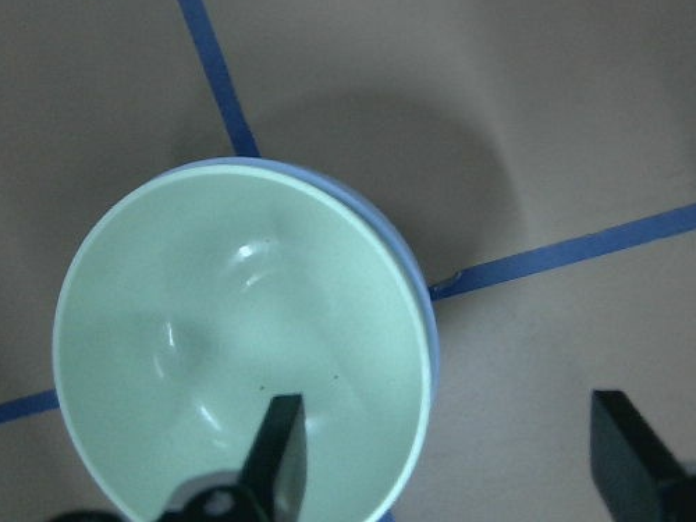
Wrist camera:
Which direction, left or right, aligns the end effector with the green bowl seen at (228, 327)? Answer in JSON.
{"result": "left"}
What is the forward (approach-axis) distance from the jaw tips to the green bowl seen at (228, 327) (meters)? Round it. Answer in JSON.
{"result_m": 0.12}
